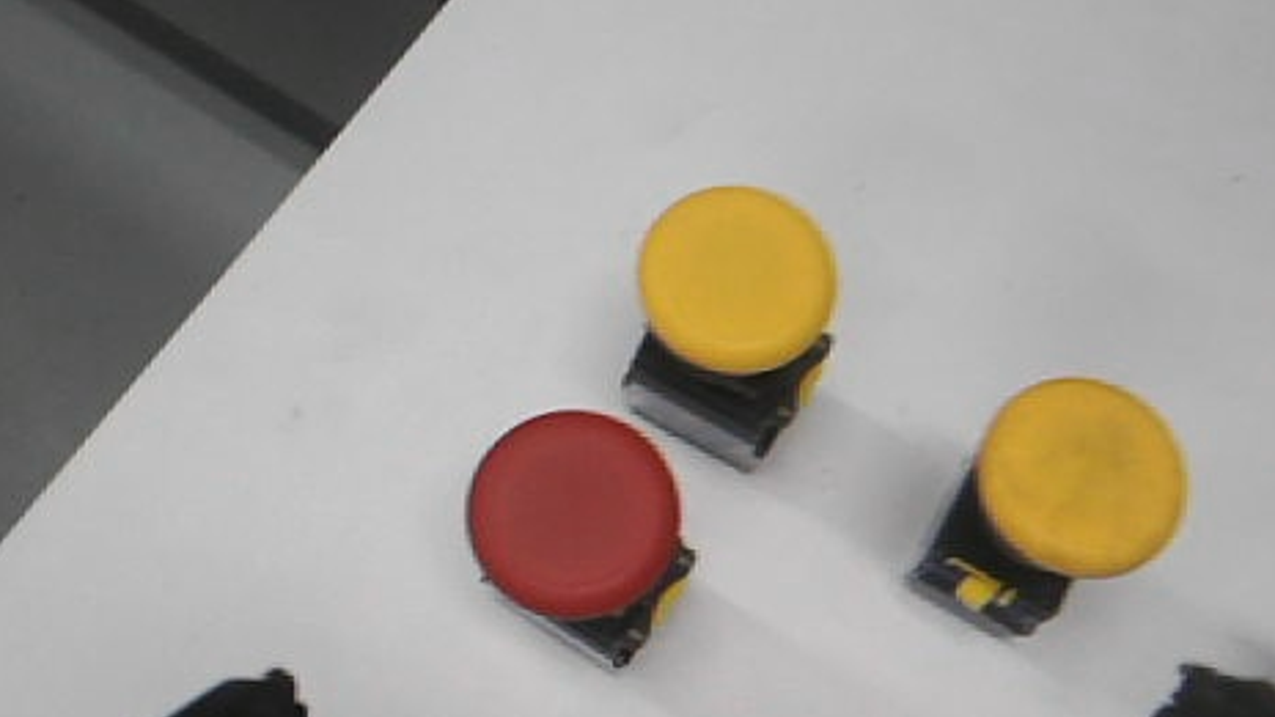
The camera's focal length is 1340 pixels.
Operator: will need to grip the red button @ column 572, row 509, how wide is it
(Unit: cm)
Robot: 3.7 cm
